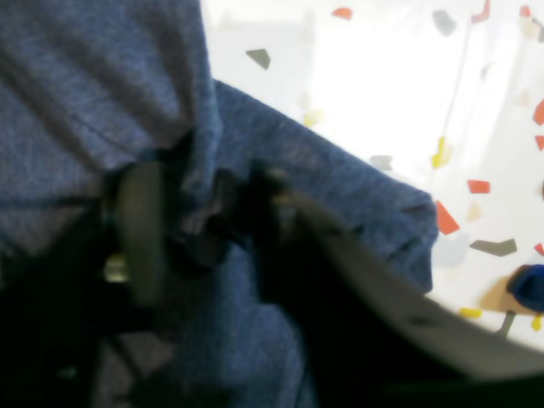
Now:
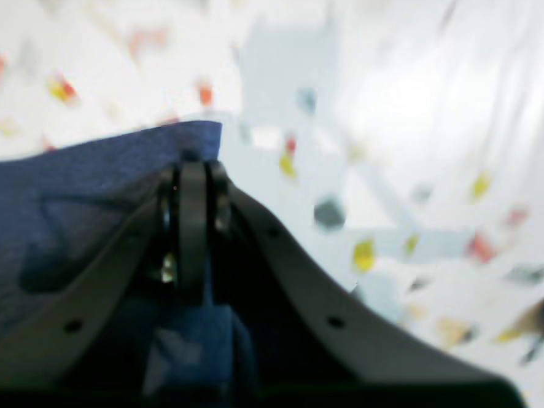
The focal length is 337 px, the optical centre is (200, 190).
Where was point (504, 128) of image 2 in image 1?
[478, 56]
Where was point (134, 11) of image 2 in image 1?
out of view
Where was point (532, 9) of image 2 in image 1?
out of view
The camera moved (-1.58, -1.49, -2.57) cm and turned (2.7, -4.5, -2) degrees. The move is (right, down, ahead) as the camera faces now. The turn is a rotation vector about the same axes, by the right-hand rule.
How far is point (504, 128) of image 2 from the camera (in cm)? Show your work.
Same point in image 1: (478, 56)
Lens distortion: small
Without the rotation = (478, 56) rotated by (-2.7, 4.5, 2) degrees = (525, 76)
Shift in y = 76 - 128 = -52 px
Pixels from centre = 76 - 190 = -114 px
Depth = (focal length * move down - pixels from centre * move ahead) / shift = (337 * (-1.49) - (-114) * (-2.57)) / (-52) = (-502.13 - 292.98) / (-52) = -795.11 / (-52) = 15.3 cm
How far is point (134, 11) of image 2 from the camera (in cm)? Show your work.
Same point in image 1: out of view, so can't triangulate
Depth by eye ≈ 15.3 cm
